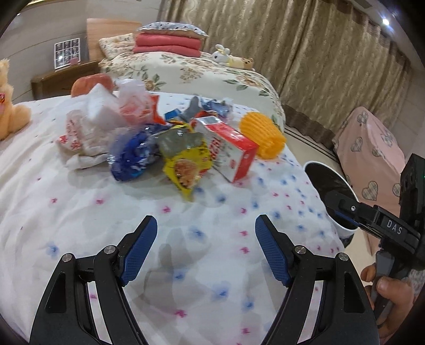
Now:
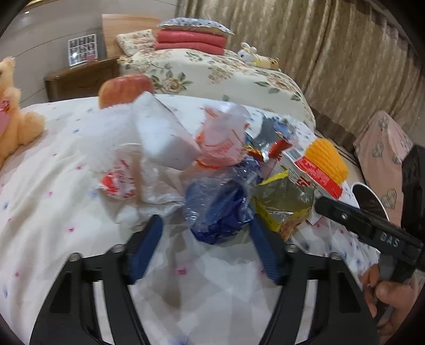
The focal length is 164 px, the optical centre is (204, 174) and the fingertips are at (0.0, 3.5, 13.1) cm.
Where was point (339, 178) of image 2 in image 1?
[271, 144]
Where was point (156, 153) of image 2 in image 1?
[92, 119]
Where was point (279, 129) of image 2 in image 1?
[213, 108]
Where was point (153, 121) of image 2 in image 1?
[96, 100]
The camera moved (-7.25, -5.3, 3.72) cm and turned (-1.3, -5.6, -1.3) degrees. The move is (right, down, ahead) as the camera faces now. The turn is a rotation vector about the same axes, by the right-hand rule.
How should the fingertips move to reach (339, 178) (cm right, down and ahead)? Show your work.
In image 1: (271, 144)
Lens distortion: too large to triangulate
Depth ≈ 17.6 cm
Right of the camera ≈ 19.5 cm
Down from the camera ≈ 0.6 cm
From the fingertips = (right, down, depth) - fingertips = (19.5, 0.6, 17.6) - (0.0, 3.5, 13.1) = (19.5, -2.9, 4.5) cm
Between the fingers? no
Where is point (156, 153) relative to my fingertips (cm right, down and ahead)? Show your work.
In image 1: (92, 119)
Lens distortion: too large to triangulate
Depth ≈ 11.4 cm
Right of the camera ≈ -3.5 cm
Down from the camera ≈ -1.5 cm
From the fingertips = (right, down, depth) - fingertips = (-3.5, -1.5, 11.4) - (0.0, 3.5, 13.1) = (-3.5, -5.0, -1.7) cm
Between the fingers? no
